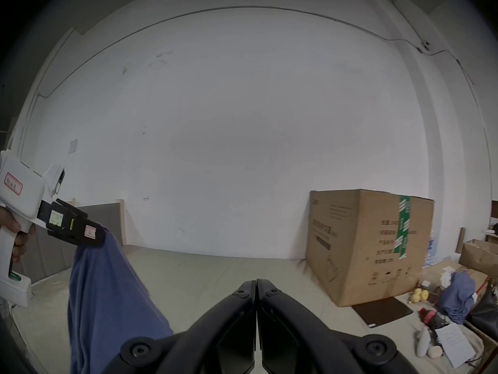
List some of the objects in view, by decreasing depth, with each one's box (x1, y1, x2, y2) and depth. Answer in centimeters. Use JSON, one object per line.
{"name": "large cardboard box", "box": [306, 189, 434, 307], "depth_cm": 55.5}
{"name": "dark brown flat board", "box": [352, 297, 413, 328], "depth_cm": 48.8}

